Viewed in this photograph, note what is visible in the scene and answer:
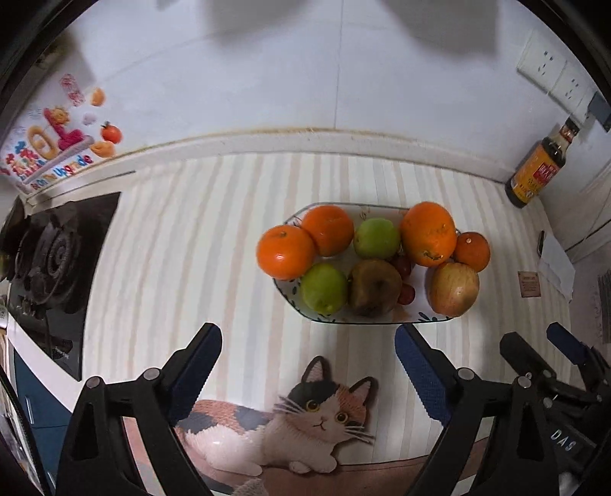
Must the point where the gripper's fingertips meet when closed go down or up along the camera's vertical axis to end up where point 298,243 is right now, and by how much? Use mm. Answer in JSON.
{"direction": "up", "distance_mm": 51}

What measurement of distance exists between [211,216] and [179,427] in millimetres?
321

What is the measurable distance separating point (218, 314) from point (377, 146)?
1.185 feet

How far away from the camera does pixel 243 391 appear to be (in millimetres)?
249

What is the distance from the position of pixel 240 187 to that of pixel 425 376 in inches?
14.20

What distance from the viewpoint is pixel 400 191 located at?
35.0 centimetres

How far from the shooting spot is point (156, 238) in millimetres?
329

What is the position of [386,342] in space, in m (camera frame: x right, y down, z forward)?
(0.099, 0.104, 0.268)

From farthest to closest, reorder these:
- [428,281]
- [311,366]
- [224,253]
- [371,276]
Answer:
[224,253]
[428,281]
[311,366]
[371,276]

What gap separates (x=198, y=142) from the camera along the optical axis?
0.355 metres

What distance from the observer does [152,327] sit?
0.277m

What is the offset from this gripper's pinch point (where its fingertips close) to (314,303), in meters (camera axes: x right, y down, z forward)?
(0.008, 0.010, 0.105)

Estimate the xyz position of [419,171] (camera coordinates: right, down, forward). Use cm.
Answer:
(20.3, -15.7, 36.6)

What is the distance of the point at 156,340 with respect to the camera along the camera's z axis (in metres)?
0.270

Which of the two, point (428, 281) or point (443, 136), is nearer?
point (428, 281)

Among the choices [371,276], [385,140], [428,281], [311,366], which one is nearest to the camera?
[371,276]

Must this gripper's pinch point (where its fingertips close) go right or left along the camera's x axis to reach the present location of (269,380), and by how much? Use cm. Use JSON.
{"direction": "left", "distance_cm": 4.5}

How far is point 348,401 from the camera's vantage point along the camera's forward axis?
242 mm

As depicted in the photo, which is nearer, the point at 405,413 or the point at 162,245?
the point at 405,413

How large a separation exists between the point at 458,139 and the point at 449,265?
0.259m

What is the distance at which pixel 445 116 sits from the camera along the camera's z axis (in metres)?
0.277

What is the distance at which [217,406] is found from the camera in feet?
0.787

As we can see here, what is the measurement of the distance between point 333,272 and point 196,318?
0.192 m

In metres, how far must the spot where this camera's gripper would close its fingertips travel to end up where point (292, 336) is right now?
0.157

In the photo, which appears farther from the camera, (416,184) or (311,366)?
(416,184)

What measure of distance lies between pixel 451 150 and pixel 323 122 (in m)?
0.240

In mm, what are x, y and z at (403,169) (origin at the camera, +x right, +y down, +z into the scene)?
(171, -158, 368)
